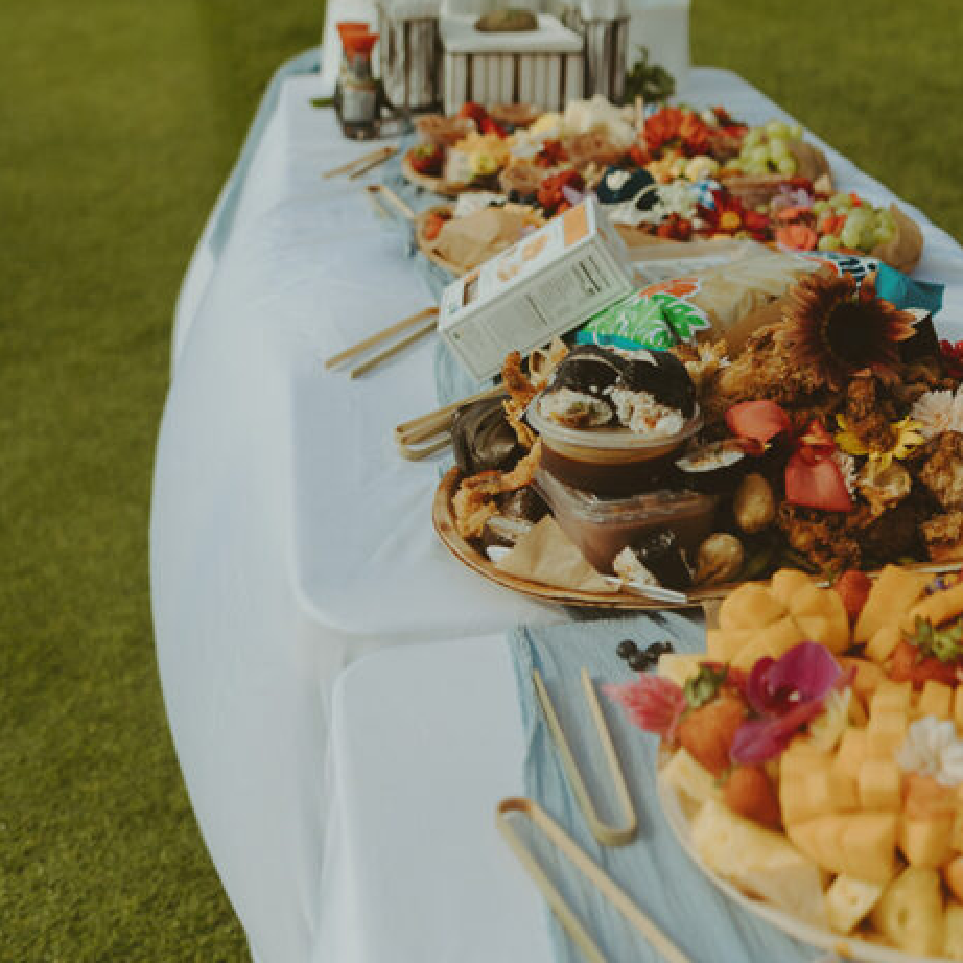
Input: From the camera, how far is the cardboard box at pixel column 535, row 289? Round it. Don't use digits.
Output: One hundred forty-one centimetres
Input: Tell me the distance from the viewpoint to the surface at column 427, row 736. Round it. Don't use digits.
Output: One hundred eleven centimetres
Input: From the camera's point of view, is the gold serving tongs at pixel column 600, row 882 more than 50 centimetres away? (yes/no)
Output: Yes
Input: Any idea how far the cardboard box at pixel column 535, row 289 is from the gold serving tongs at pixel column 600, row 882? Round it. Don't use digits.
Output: Fifty-one centimetres
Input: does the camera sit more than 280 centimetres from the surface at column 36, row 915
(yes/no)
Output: No
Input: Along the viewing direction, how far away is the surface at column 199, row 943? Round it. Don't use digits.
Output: One hundred seventy-two centimetres
